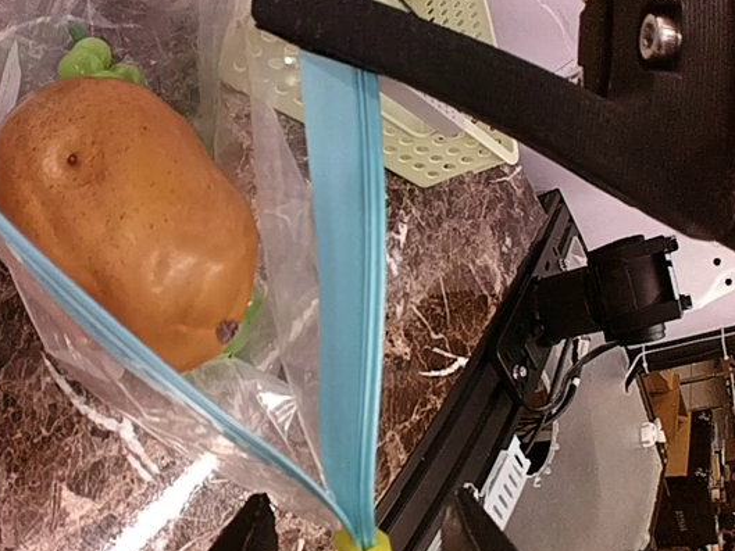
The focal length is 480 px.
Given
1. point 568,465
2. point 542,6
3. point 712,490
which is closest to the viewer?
point 568,465

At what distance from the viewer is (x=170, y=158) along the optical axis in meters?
0.12

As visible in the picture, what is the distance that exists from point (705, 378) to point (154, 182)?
433.7cm

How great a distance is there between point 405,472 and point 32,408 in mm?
216

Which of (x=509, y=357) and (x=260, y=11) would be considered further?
(x=509, y=357)

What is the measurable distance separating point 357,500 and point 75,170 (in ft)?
0.33

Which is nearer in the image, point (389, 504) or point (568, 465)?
point (389, 504)

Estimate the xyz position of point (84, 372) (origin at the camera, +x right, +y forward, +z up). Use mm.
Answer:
(-115, 169, -41)

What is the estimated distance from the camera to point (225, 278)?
0.13 meters

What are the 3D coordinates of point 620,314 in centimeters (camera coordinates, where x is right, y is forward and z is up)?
(20.5, 34.9, -3.3)

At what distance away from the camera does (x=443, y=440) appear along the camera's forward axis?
1.035 ft

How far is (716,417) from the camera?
2.98 metres

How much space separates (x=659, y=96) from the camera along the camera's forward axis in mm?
49

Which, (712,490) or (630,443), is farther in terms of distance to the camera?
(712,490)

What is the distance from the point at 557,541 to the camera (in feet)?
1.29

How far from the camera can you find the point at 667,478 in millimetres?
2602

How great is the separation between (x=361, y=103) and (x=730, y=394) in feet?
14.64

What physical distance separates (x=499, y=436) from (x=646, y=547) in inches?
18.76

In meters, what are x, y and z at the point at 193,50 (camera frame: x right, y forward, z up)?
(-0.103, 0.248, 0.133)

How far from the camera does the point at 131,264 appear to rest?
10.9cm

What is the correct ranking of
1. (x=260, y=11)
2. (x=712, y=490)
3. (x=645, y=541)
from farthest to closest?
(x=712, y=490)
(x=645, y=541)
(x=260, y=11)

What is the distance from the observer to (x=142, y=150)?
0.11 metres
